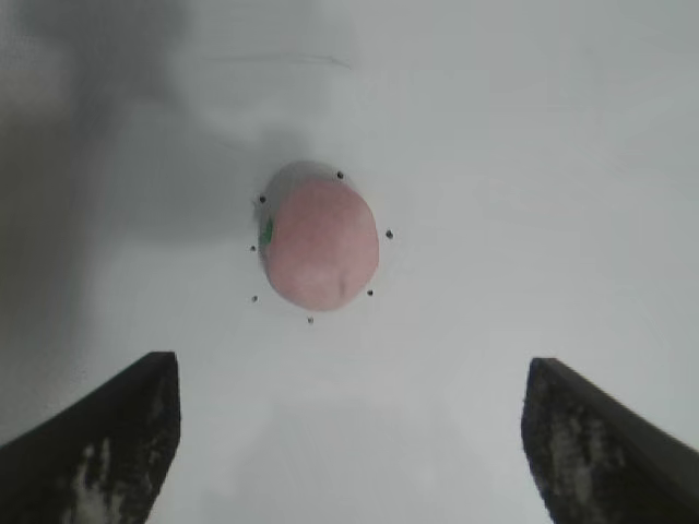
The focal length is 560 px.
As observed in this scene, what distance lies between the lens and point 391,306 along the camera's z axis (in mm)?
312

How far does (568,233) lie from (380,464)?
0.539 ft

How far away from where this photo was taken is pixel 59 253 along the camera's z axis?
321mm

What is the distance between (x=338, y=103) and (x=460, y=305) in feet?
0.437

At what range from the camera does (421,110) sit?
0.317m

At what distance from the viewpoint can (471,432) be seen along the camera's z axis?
12.12 inches

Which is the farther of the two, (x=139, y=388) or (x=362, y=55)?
(x=362, y=55)

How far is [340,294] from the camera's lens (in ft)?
0.928

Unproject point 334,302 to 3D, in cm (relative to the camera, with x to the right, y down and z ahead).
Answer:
(-0.9, 2.7, 28.5)

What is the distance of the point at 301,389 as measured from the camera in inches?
12.30

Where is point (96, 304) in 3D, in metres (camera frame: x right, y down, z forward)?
(-0.145, 0.031, 0.319)

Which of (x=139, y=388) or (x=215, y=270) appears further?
(x=215, y=270)

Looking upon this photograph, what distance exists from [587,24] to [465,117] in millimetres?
85

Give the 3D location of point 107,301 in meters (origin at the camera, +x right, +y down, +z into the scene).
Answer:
(-0.139, 0.029, 0.319)

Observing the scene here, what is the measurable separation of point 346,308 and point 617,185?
0.539ft

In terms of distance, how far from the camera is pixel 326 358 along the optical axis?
12.31 inches

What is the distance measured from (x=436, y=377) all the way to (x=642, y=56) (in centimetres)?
21.2

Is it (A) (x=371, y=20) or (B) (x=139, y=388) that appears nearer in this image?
(B) (x=139, y=388)

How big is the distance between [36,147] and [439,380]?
265 mm

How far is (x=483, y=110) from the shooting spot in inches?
12.41

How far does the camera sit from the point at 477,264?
31.2 centimetres
